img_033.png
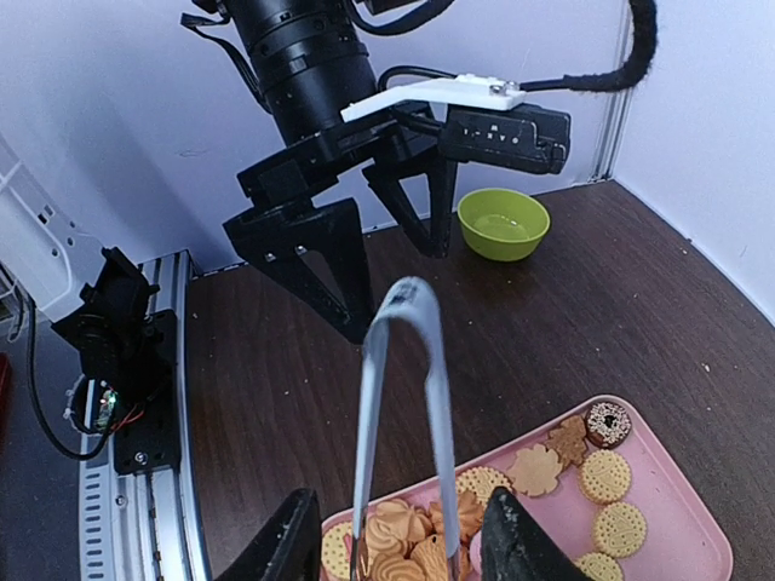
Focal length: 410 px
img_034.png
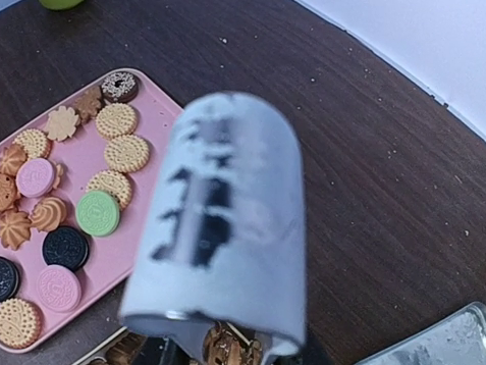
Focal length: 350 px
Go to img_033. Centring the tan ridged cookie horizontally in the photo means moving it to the left.
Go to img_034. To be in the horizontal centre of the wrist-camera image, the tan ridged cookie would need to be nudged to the right.
